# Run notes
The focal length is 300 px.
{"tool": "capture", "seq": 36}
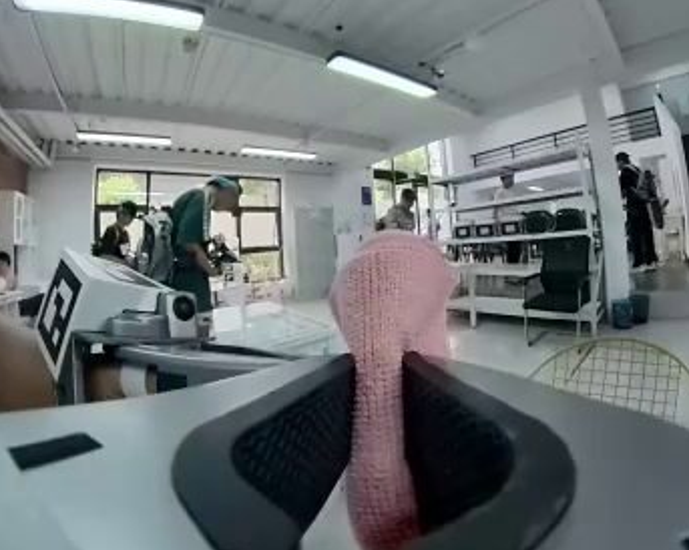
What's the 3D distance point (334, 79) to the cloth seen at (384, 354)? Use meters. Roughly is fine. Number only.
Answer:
3.3
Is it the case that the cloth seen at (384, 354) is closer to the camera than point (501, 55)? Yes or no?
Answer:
Yes.
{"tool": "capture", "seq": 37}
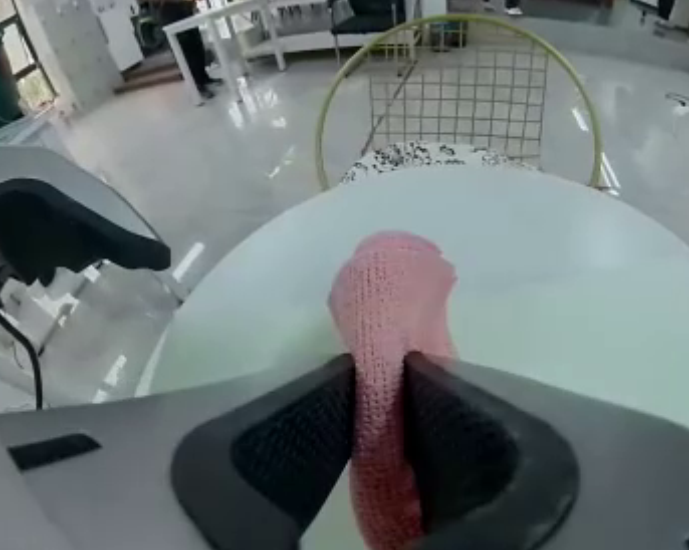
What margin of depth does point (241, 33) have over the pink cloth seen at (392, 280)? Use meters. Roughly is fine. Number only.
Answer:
2.5
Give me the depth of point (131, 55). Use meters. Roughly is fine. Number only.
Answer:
3.4
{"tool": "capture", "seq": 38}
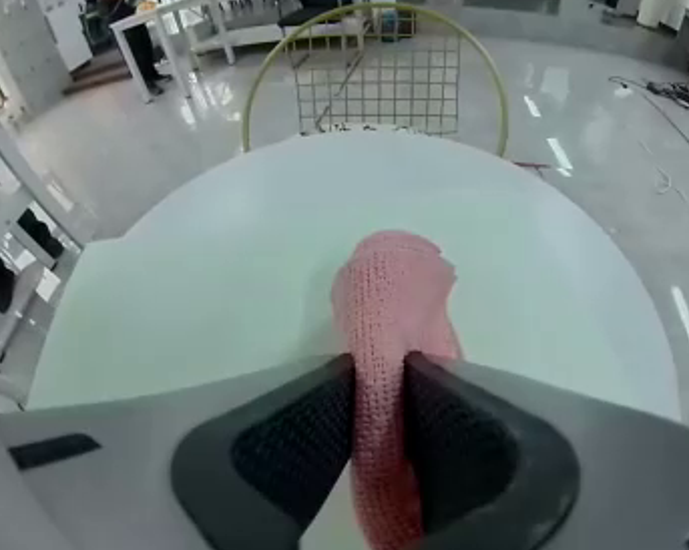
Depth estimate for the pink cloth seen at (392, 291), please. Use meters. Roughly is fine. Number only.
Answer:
0.1
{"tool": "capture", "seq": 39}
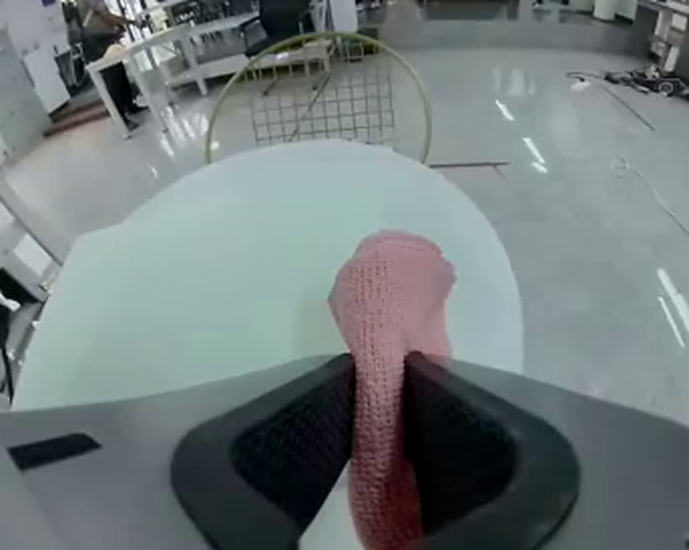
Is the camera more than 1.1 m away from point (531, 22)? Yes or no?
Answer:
Yes.
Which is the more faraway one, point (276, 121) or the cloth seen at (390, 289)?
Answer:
point (276, 121)
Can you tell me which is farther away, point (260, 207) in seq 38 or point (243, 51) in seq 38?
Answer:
point (243, 51) in seq 38
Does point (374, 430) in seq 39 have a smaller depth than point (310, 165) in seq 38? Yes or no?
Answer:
Yes.
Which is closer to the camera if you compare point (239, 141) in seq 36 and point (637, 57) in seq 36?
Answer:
point (637, 57) in seq 36
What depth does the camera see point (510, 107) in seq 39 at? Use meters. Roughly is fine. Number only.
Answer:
1.6
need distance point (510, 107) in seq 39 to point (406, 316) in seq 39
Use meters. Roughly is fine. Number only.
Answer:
2.1
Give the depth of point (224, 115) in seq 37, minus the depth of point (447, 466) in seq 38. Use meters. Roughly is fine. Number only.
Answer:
2.0
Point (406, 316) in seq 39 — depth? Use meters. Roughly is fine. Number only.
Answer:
0.1
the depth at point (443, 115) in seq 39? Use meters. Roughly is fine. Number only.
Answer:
1.7
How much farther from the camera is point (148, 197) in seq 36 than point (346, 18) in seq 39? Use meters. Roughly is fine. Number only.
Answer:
2.1
